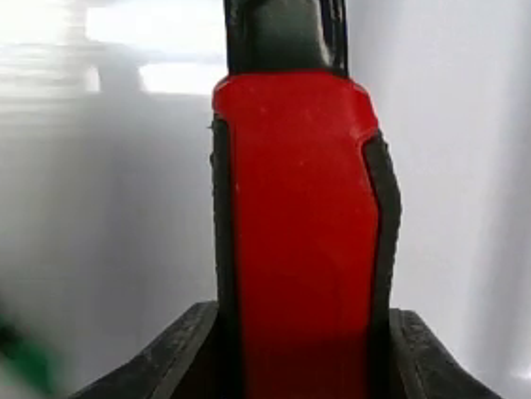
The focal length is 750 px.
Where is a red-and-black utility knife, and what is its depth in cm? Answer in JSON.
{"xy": [303, 176], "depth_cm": 12.4}
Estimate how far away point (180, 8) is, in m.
0.235
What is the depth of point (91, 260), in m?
0.239
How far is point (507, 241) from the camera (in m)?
0.294
